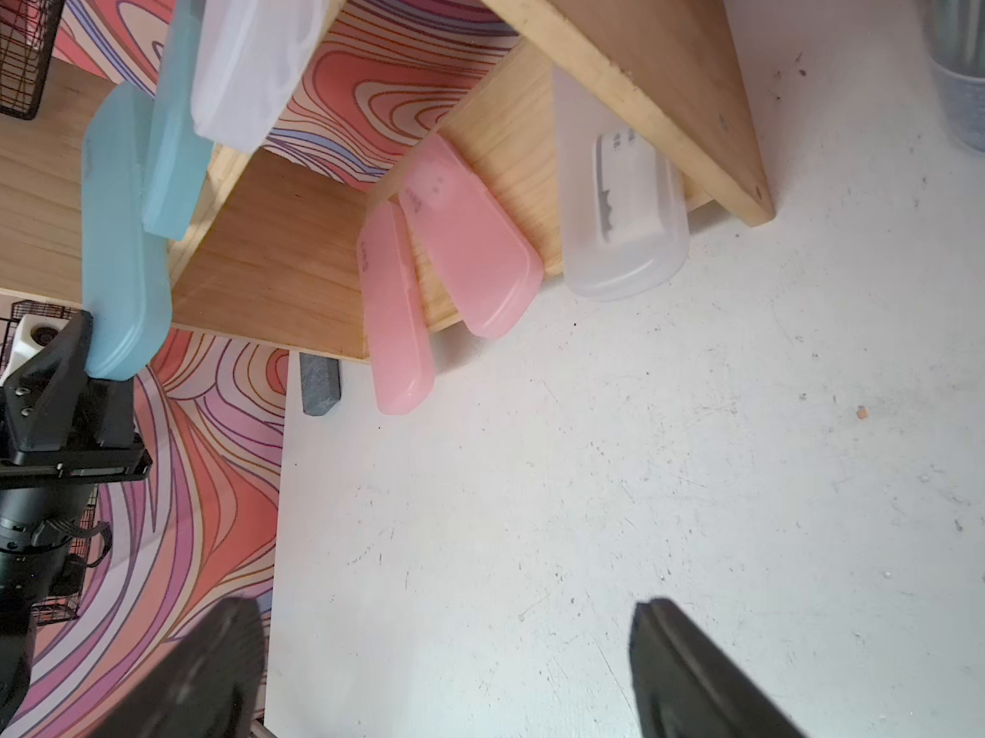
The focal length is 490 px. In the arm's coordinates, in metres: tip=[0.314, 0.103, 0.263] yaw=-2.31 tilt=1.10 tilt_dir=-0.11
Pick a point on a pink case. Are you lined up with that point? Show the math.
Pink case: pixel (489, 268)
Where the gripper would land if lowered straight down: (831, 571)
Offset right in the picture ≈ -0.159 m
Offset up in the picture ≈ 0.198 m
Picture right, in the arm's axes = (cos(yaw), sin(yaw)) = (cos(-2.31), sin(-2.31)) = (-0.674, -0.739)
Picture up, in the arm's axes = (-sin(yaw), cos(yaw)) = (0.739, -0.674)
Move = offset right × picture right + offset up × picture up = -0.159 × (-0.674, -0.739) + 0.198 × (0.739, -0.674) = (0.253, -0.016) m
Target = tip + move = (0.314, 0.103) + (0.253, -0.016) = (0.567, 0.087) m
Distance to move = √(0.253² + (-0.016)²) = 0.254 m
Lined up (within 0.02 m)? 0.254 ≥ 0.02, so no
